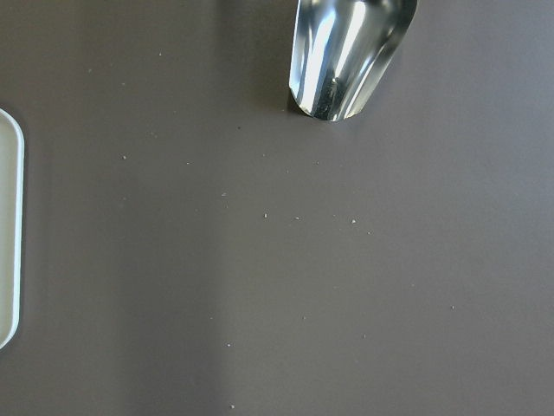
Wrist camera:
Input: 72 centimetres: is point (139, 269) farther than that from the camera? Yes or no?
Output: no
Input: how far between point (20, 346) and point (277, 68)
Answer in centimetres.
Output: ~34.3 centimetres
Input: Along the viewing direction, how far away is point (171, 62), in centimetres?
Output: ~36.4 centimetres
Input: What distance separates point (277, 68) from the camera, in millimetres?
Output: ~367 millimetres
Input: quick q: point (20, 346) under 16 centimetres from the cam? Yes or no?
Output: no
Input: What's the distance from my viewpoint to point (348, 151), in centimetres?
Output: ~36.8 centimetres
